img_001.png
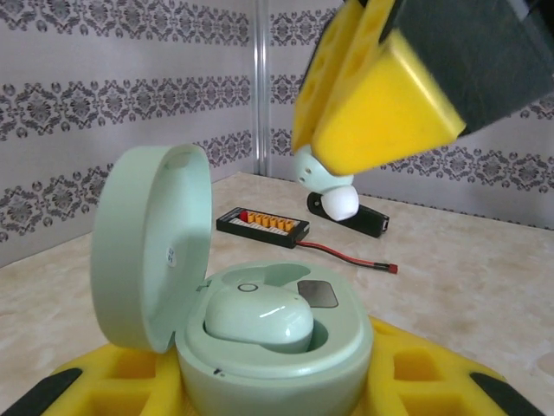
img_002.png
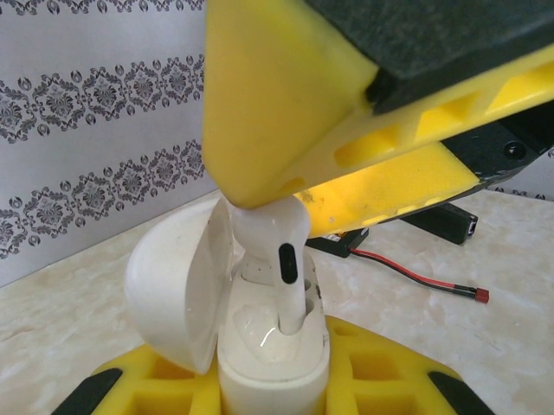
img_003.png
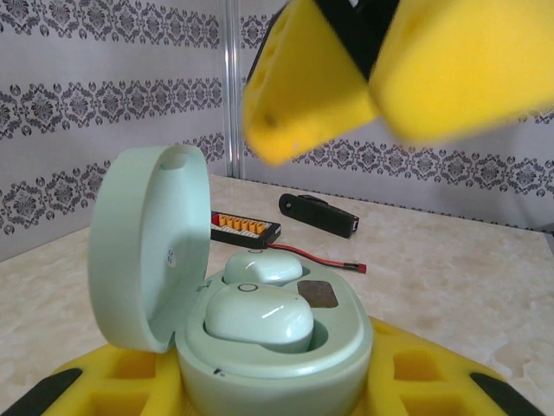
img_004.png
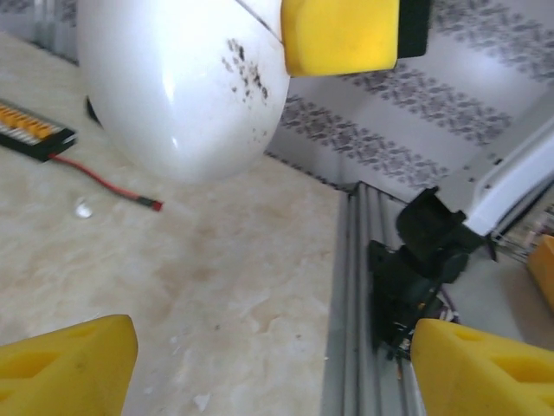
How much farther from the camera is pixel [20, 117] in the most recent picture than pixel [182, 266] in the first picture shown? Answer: 33.1 centimeters.
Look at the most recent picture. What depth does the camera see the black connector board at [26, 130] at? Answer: 41.6 centimeters.
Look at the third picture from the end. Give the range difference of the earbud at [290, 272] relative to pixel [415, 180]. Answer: -4.4 centimeters.
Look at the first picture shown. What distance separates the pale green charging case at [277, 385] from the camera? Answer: 5.1 centimeters.
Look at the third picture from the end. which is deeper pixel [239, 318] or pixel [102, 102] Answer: Pixel [102, 102].
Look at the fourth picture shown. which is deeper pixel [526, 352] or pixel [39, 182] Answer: Pixel [39, 182].
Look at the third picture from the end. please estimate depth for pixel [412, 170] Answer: 11.4 centimeters.
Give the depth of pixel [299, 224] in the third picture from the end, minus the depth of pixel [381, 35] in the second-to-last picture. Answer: -6.2 centimeters.
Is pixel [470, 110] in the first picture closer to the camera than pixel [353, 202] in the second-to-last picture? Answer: Yep.
